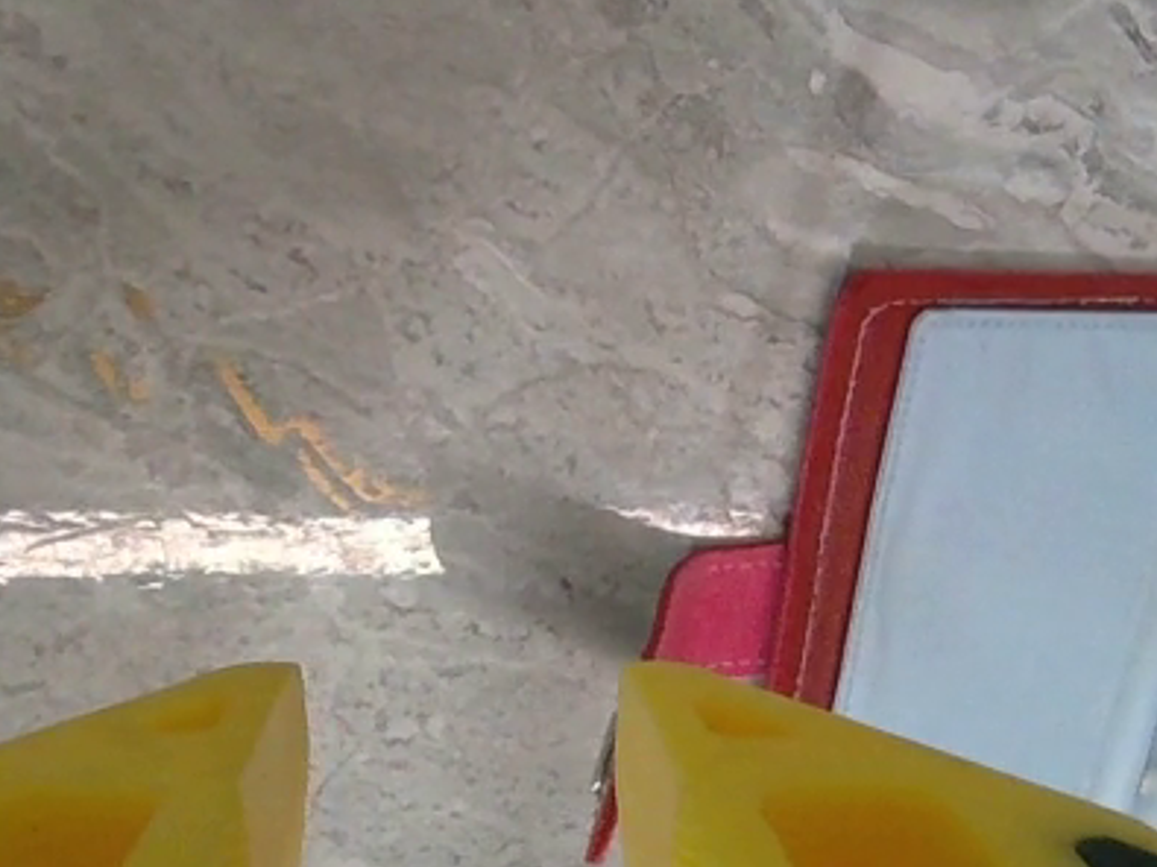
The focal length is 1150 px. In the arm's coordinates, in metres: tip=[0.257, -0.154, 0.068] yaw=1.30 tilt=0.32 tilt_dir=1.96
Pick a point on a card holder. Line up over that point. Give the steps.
Card holder: at (1047, 528)
Where the gripper would land: (346, 465)
Error right in the picture ≈ 0.103 m
Error up in the picture ≈ -0.019 m
Picture right, in the arm's axes = (cos(yaw), sin(yaw)) = (cos(1.30), sin(1.30)) = (0.267, 0.964)
Picture up, in the arm's axes = (-sin(yaw), cos(yaw)) = (-0.964, 0.267)
Move = error right · picture right + error up · picture up = 0.103 · (0.267, 0.964) + (-0.019) · (-0.964, 0.267) = (0.046, 0.094) m
Target = tip + move = (0.257, -0.154) + (0.046, 0.094) = (0.303, -0.060) m
Distance to move = √(0.046² + 0.094²) = 0.105 m
Lined up already (within 0.02 m)? 0.105 ≥ 0.02, so no
